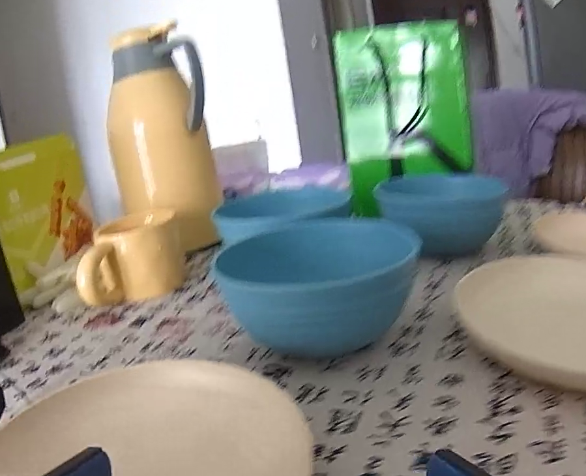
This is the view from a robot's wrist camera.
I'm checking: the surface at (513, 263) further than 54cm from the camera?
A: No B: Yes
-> A: No
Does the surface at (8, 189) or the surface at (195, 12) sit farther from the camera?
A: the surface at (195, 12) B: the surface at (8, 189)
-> A: the surface at (195, 12)
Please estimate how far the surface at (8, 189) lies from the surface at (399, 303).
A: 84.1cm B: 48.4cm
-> B: 48.4cm
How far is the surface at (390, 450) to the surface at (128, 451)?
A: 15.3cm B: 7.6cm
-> A: 15.3cm
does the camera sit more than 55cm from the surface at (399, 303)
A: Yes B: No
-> B: No
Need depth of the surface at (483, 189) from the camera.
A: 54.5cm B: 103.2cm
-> A: 54.5cm
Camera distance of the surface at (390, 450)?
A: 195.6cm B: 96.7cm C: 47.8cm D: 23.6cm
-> D: 23.6cm
